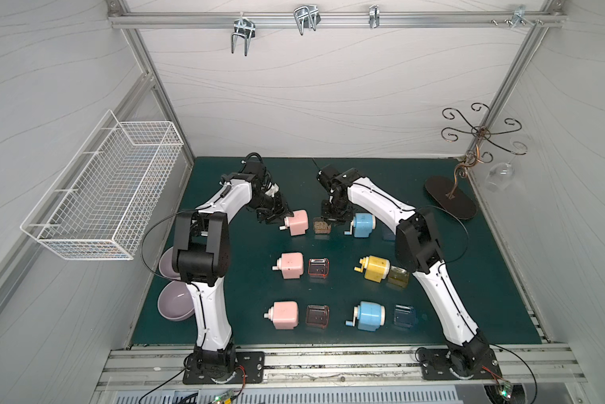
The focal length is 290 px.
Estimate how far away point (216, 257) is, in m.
0.542
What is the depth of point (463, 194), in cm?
109.7
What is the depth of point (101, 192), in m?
0.711
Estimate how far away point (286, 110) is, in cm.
108.6
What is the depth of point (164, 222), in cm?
52.2
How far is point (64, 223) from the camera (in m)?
0.607
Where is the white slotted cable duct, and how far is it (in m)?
(379, 397), 0.712 m
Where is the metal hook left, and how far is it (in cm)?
(244, 28), 79.8 cm
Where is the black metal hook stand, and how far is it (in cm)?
(456, 201), 107.7 cm
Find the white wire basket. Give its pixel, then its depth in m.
(102, 199), 0.706 m
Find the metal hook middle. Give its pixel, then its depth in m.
(306, 16), 0.784 m
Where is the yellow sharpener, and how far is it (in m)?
(376, 269), 0.852 m
